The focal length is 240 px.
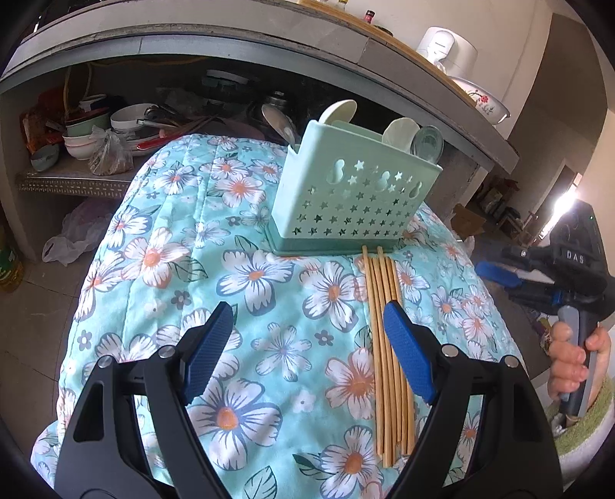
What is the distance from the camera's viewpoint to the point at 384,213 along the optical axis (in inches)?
10.69

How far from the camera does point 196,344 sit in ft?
0.252

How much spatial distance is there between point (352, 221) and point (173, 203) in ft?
0.672

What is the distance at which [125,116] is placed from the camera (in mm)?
442

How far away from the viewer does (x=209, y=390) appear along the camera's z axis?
0.410ft

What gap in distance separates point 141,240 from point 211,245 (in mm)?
74

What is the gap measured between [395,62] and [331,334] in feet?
1.379

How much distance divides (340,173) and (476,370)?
188 millimetres

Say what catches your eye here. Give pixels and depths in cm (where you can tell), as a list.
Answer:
- white appliance [446,44]
- flowered cloth [165,250]: 18.9 cm
- pale green caddy [354,192]: 23.2 cm
- grey worktop [269,38]

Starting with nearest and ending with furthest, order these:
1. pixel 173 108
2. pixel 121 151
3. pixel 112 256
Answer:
pixel 112 256
pixel 121 151
pixel 173 108

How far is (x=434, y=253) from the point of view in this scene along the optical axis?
0.352 m

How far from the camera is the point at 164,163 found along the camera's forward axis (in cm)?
29.3

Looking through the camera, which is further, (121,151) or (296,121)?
(296,121)

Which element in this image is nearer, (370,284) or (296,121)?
(370,284)

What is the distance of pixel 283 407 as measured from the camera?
0.136 metres

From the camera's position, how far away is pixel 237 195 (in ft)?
0.947

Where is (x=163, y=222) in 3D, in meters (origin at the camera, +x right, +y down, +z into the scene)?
(-0.150, -0.022, 0.209)

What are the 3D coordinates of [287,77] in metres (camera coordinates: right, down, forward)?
(-0.073, -0.567, 0.655)
